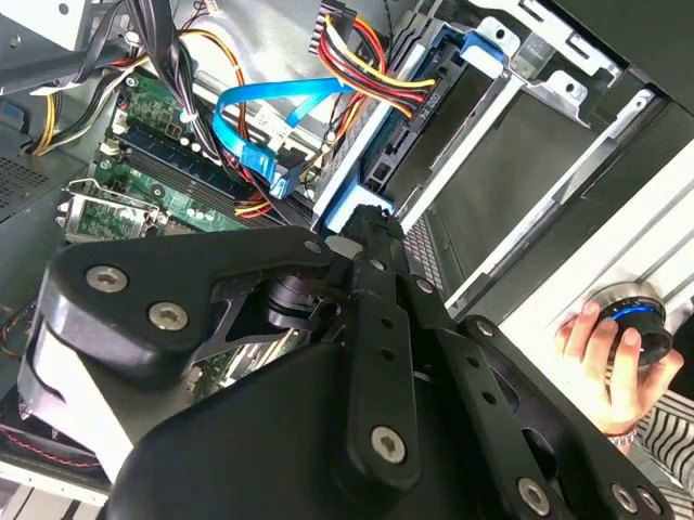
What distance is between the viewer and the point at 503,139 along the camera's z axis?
29.0 centimetres

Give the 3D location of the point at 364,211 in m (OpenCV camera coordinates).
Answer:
(0.007, -0.016, 0.153)

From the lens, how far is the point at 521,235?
7.57 inches

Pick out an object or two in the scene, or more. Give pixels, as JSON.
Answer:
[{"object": "loose blue flat wire", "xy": [226, 130]}]

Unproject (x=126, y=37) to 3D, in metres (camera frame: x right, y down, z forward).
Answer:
(-0.133, -0.135, 0.259)

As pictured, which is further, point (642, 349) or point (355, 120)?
point (642, 349)

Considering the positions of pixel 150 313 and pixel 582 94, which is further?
pixel 582 94

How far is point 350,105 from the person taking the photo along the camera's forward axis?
256 mm

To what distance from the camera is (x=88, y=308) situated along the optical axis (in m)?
0.064

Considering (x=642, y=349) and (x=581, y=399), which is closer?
(x=642, y=349)

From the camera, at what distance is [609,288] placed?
1.333ft

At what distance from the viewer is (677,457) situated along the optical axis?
0.585 meters

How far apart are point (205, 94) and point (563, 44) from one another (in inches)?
9.88

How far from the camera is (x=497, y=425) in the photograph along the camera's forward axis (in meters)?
0.076

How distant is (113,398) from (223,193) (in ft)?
0.930

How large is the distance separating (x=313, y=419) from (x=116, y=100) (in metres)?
0.319

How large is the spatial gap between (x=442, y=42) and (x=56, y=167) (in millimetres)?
302

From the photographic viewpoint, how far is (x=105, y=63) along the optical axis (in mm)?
257
